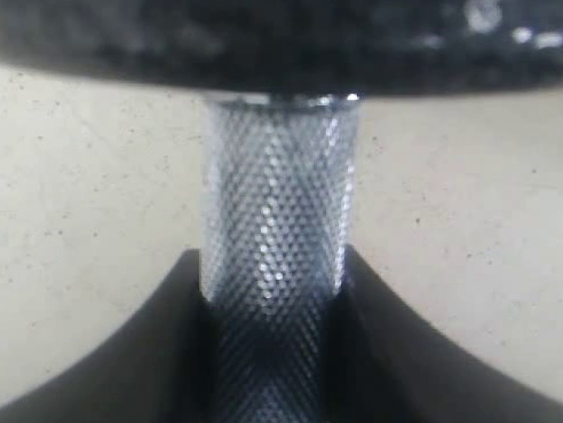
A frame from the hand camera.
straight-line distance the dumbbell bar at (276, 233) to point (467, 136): 11.7 cm.
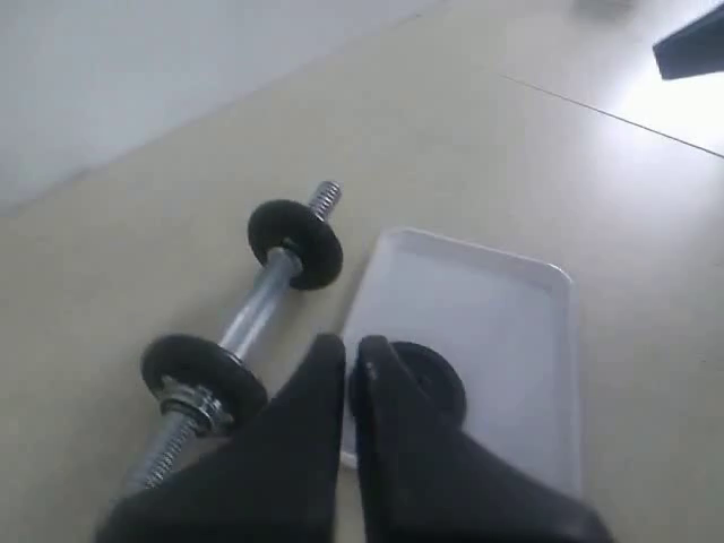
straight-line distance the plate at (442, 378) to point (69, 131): 46.0 cm.
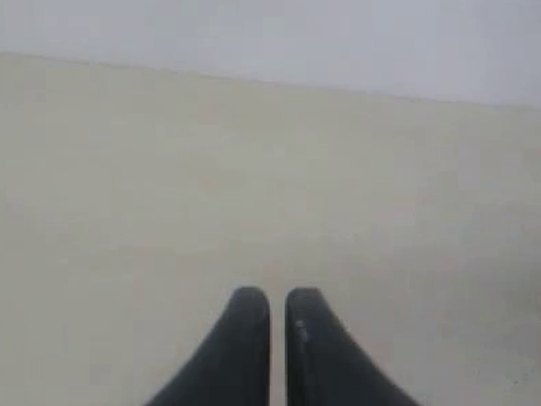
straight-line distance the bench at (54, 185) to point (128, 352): 17.7 cm.
